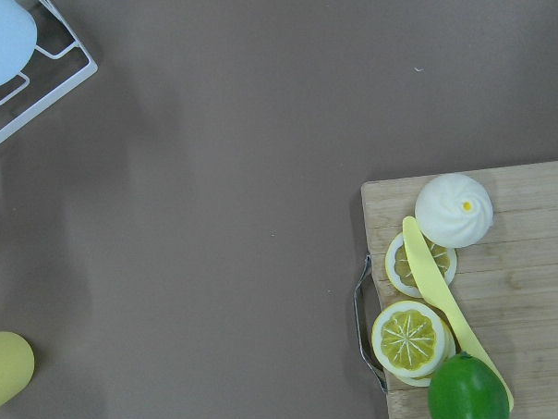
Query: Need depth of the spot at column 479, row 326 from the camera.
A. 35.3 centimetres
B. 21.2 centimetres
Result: A. 35.3 centimetres
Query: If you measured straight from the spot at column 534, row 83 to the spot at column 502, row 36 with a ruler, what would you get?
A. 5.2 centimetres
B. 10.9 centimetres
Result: A. 5.2 centimetres
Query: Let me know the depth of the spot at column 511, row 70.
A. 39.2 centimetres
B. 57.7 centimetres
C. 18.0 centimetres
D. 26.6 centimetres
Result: A. 39.2 centimetres
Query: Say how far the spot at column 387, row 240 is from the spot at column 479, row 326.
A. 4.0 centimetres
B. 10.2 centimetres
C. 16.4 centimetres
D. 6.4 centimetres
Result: B. 10.2 centimetres
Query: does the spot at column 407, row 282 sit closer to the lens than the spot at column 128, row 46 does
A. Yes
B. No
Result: A. Yes
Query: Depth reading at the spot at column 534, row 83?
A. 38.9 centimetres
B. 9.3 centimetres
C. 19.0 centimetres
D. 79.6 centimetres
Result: A. 38.9 centimetres
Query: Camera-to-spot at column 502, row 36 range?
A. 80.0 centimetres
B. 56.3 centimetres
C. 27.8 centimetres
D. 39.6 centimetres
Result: D. 39.6 centimetres
